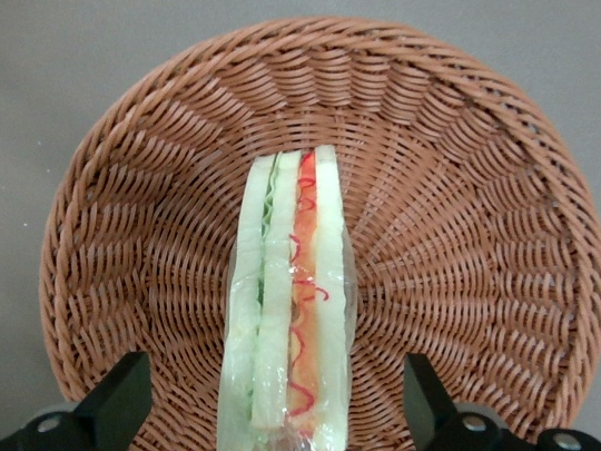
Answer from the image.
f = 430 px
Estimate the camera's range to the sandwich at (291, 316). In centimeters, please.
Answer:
Around 17.5 centimetres
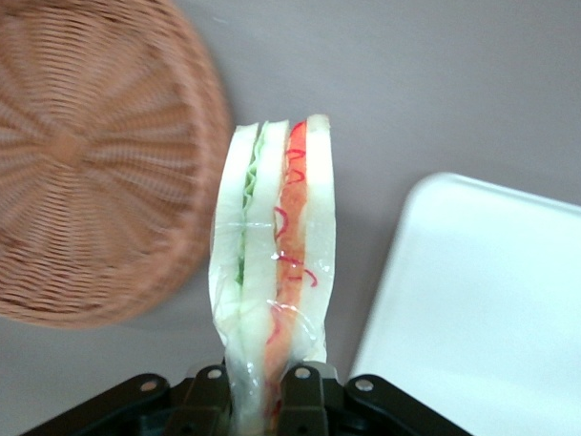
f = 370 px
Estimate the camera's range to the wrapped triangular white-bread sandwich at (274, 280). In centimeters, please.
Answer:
Around 13.1 centimetres
